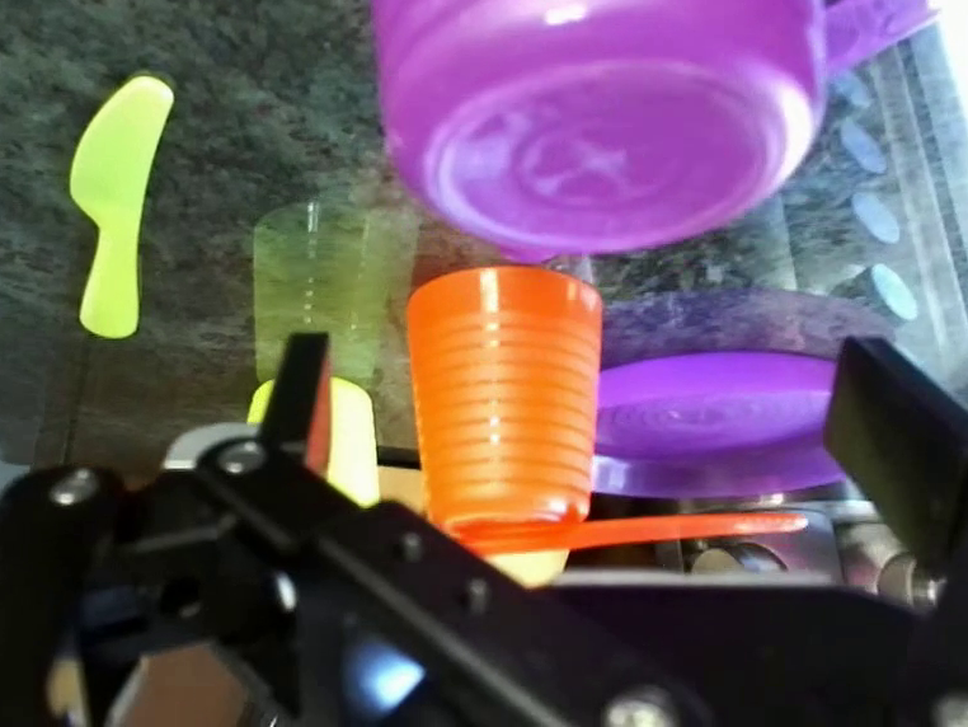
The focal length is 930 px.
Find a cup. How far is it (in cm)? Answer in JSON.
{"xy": [588, 1], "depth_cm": 10.3}
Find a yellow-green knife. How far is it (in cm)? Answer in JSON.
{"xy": [112, 206], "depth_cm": 30.3}
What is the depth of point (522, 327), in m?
0.332
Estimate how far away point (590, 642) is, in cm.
7.6
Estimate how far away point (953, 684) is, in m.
0.072
